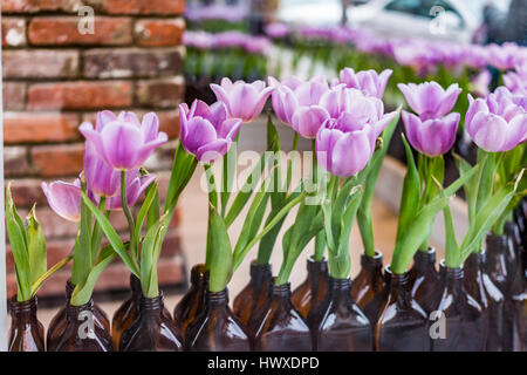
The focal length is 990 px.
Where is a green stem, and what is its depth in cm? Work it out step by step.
Pixel: (129, 218)
Opposite edges: (121, 171), (138, 267)
Apparent size = √((138 − 121)² + (267 − 171)²) = 97 px
True size ≈ 9.4 cm
Depth = focal length × true size / apparent size = 990 × 9.4 / 97 = 95.9 cm
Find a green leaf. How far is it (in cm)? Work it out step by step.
Pixel: (18, 249)
Opposite edges: (8, 185), (26, 300)
Apparent size = √((26 − 8)² + (300 − 185)²) = 116 px
True size ≈ 11.0 cm
Depth = focal length × true size / apparent size = 990 × 11.0 / 116 = 93.9 cm
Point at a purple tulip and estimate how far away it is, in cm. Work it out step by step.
Pixel: (124, 138)
Opposite edges: (84, 136), (166, 138)
Apparent size = √((166 − 84)² + (138 − 136)²) = 82 px
True size ≈ 7.3 cm
Depth = focal length × true size / apparent size = 990 × 7.3 / 82 = 88.1 cm
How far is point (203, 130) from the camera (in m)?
0.916
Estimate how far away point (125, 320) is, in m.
0.981
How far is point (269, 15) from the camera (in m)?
1.301
